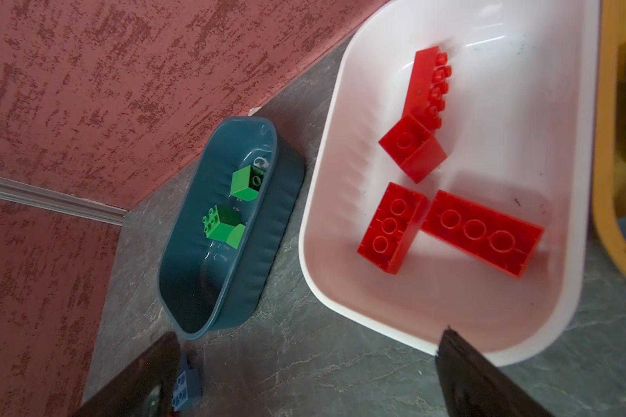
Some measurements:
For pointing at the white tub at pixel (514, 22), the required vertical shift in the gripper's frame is up.
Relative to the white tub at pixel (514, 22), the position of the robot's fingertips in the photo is lower.
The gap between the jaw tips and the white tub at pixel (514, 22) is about 26.6 cm.
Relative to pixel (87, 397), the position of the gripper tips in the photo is higher.
